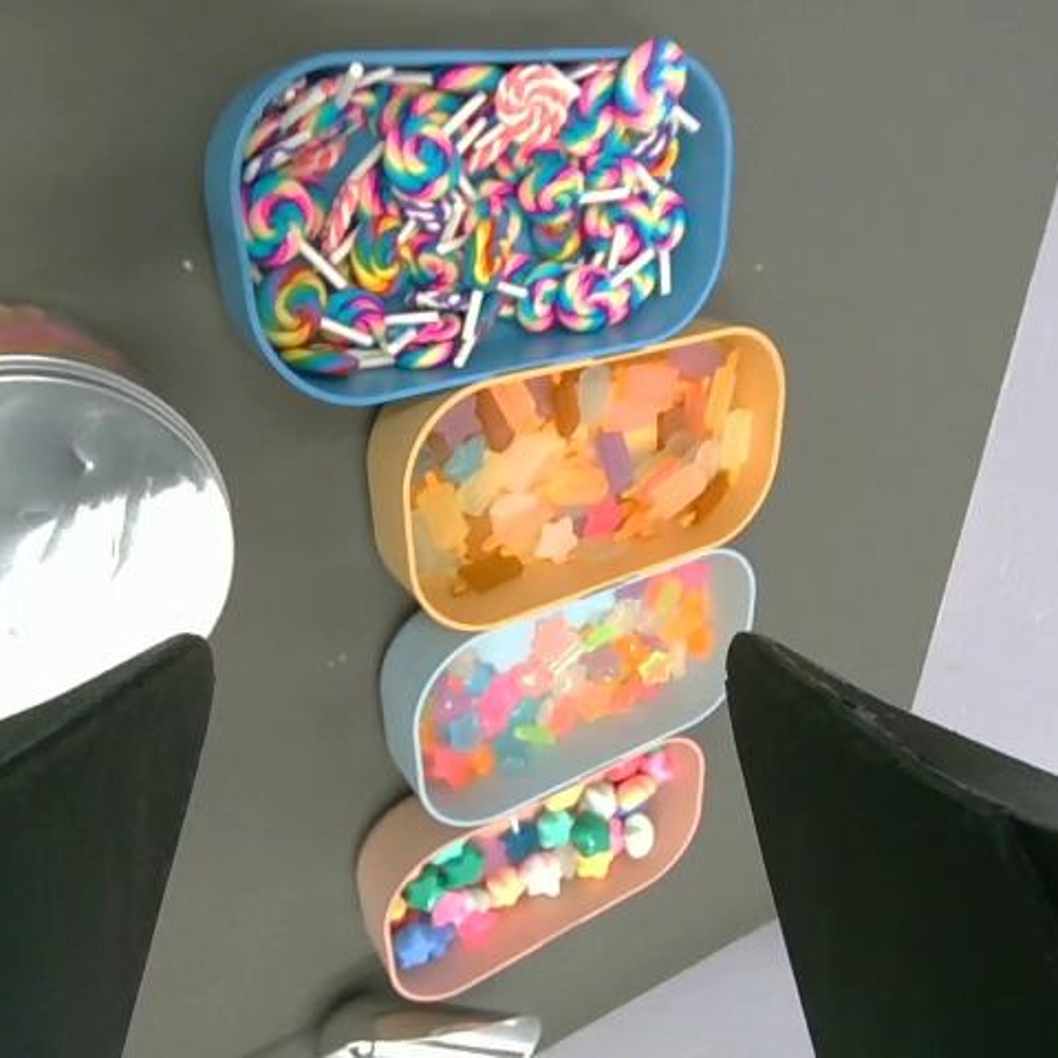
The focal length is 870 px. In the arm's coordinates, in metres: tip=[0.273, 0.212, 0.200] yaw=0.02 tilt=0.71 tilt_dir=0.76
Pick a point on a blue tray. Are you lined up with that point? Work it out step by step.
Blue tray: pixel (706, 153)
Going straight down, the gripper lands at: (175, 403)
Error right in the image ≈ 0.194 m
Error up in the image ≈ 0.081 m
Image right, in the arm's axes = (cos(yaw), sin(yaw)) = (cos(0.02), sin(0.02)) = (1.000, 0.020)
Image up, in the arm's axes = (-sin(yaw), cos(yaw)) = (-0.020, 1.000)
Move = error right × image right + error up × image up = 0.194 × (1.000, 0.020) + 0.081 × (-0.020, 1.000) = (0.192, 0.085) m
Target = tip + move = (0.273, 0.212) + (0.192, 0.085) = (0.465, 0.297) m
Distance to move = √(0.192² + 0.085²) = 0.210 m
Lined up (within 0.02 m)? 0.210 ≥ 0.02, so no
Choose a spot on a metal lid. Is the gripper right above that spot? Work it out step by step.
Metal lid: pixel (20, 527)
Going straight down, the gripper lands at: (175, 403)
Error right in the image ≈ -0.059 m
Error up in the image ≈ 0.006 m (measured parallel to the ground, though from here the point appears below the landing spot)
Image right, in the arm's axes = (cos(yaw), sin(yaw)) = (cos(0.02), sin(0.02)) = (1.000, 0.020)
Image up, in the arm's axes = (-sin(yaw), cos(yaw)) = (-0.020, 1.000)
Move = error right × image right + error up × image up = -0.059 × (1.000, 0.020) + 0.006 × (-0.020, 1.000) = (-0.059, 0.005) m
Target = tip + move = (0.273, 0.212) + (-0.059, 0.005) = (0.214, 0.217) m
Distance to move = √((-0.059)² + 0.005²) = 0.059 m
Lined up (within 0.02 m)? 0.059 ≥ 0.02, so no
